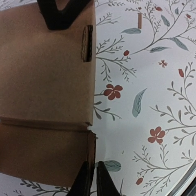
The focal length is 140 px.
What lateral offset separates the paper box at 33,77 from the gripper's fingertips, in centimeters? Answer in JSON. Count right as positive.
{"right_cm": -3.8}
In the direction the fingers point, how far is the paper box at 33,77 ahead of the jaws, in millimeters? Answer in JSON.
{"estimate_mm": 17}
